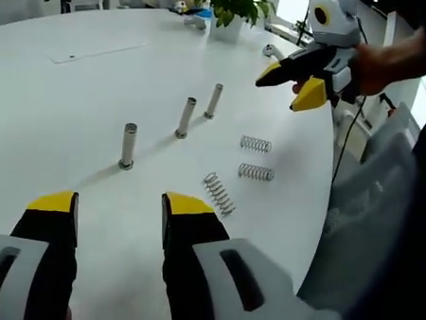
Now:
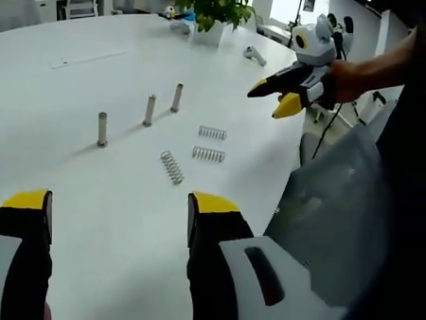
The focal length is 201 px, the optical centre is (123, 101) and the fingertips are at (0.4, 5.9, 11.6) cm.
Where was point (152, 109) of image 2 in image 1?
[190, 115]
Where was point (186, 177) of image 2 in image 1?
[236, 207]
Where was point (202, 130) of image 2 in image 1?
[244, 141]
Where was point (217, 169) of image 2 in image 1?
[265, 191]
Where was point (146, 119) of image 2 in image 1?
[179, 128]
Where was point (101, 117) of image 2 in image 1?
[129, 131]
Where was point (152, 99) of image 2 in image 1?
[192, 103]
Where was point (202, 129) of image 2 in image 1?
[244, 139]
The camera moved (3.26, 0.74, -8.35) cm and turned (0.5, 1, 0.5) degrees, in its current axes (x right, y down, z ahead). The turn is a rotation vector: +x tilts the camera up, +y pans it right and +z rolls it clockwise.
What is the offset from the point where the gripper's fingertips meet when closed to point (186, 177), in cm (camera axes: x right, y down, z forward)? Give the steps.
Same point in image 1: (236, 207)
Lens distortion: too large to triangulate
Estimated depth ≈ 26.1 cm
Right of the camera ≈ 9.0 cm
Down from the camera ≈ 10.8 cm
Offset = (right, down, depth) - fingertips = (9.0, 10.8, 26.1) - (0.4, 5.9, 11.6) = (8.6, 4.9, 14.5) cm
Between the fingers? no
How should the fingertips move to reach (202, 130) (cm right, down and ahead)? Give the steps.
Same point in image 1: (244, 141)
Lens distortion: too large to triangulate
Estimated depth ≈ 34.5 cm
Right of the camera ≈ 14.4 cm
Down from the camera ≈ 5.2 cm
Offset = (right, down, depth) - fingertips = (14.4, 5.2, 34.5) - (0.4, 5.9, 11.6) = (14.0, -0.7, 22.9) cm
Between the fingers? no
